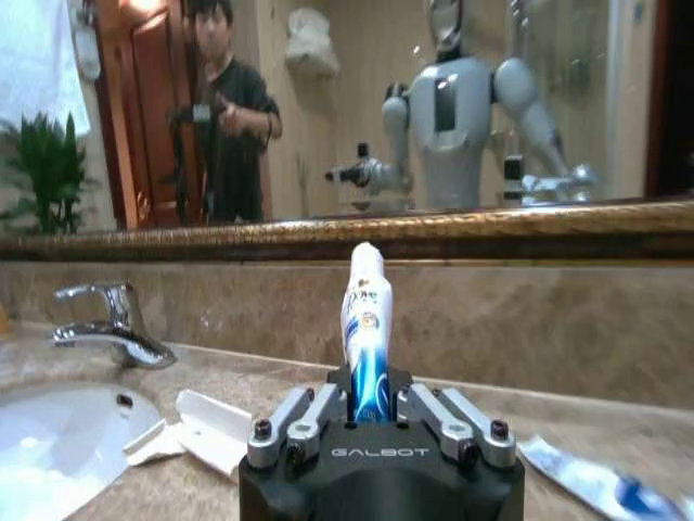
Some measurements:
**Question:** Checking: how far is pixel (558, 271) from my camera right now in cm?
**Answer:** Estimated at 41.7 cm.

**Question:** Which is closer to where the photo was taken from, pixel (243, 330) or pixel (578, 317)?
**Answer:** Pixel (578, 317), I think.

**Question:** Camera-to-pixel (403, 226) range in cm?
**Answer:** It's about 49.0 cm away.

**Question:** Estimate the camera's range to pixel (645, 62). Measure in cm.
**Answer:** Its depth is about 136.9 cm.

